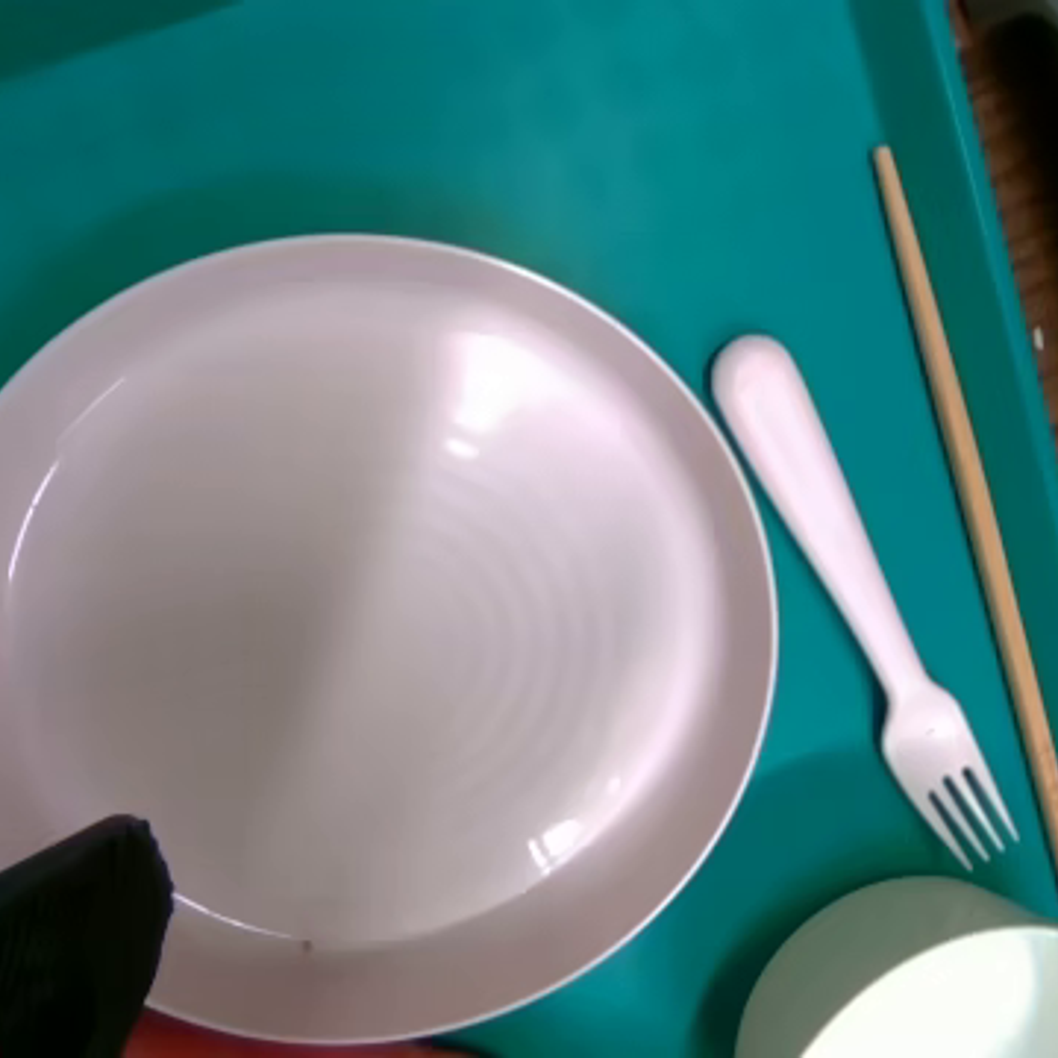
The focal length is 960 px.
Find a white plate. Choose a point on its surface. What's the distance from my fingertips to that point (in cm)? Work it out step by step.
Where the fingertips would meet: at (612, 870), depth ≈ 9.5 cm
White plate: at (342, 606), depth ≈ 22.4 cm
Forward = object depth − fingertip depth = 22.4 − 9.5 = 12.9 cm
Right of the fingertips ≈ -6.5 cm
Down from the fingertips ≈ -1.6 cm
Total distance = √(forward² + right² + down²) = √(12.9² + (-6.5)² + (-1.6)²) = 14.5 cm
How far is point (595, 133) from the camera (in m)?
0.218
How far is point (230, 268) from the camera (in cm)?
19.4
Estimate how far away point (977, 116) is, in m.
0.239
